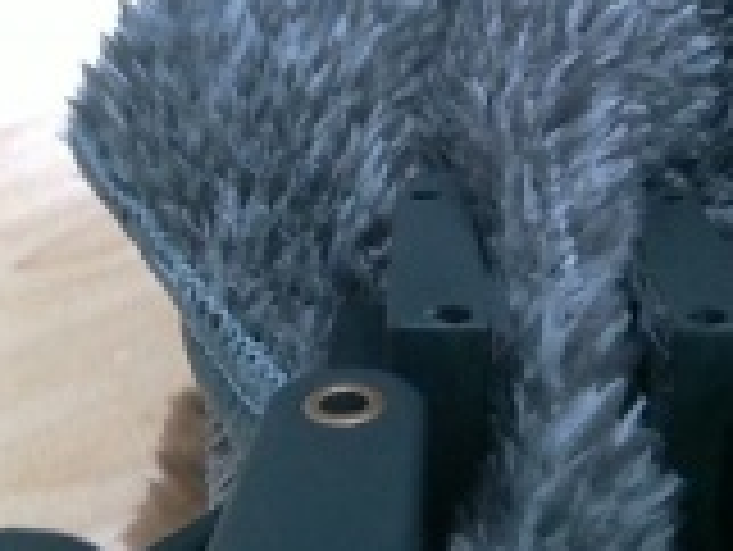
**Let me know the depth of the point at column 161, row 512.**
The depth is 21.6 cm.

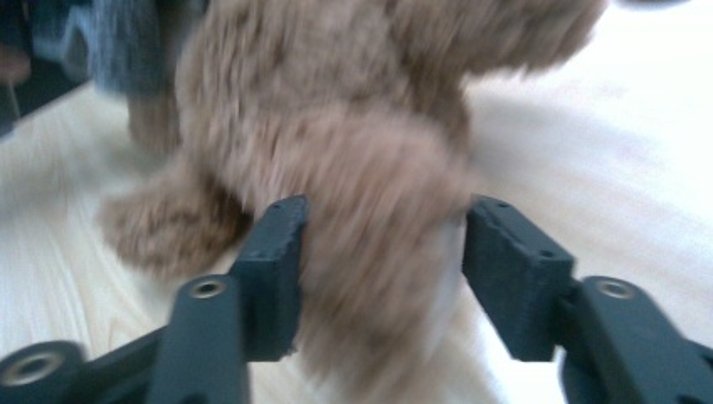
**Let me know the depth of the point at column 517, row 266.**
The depth is 7.3 cm.

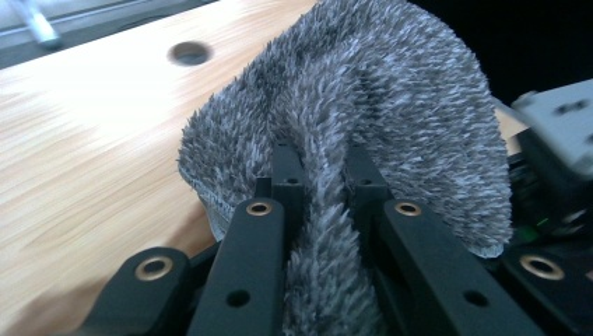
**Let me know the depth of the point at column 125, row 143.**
The depth is 28.6 cm.

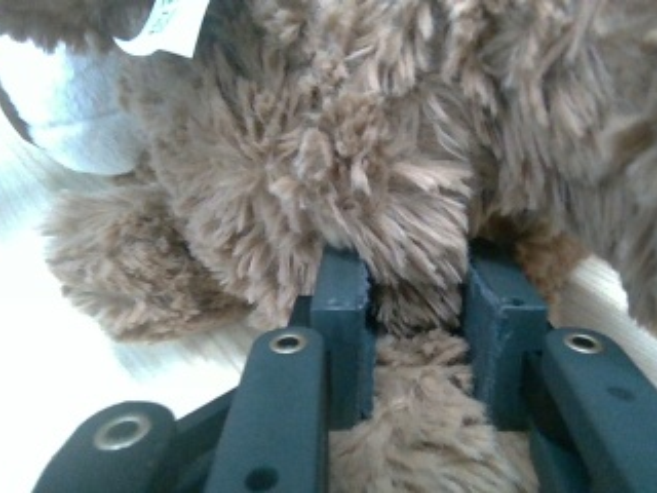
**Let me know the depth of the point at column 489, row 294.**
The depth is 7.8 cm.

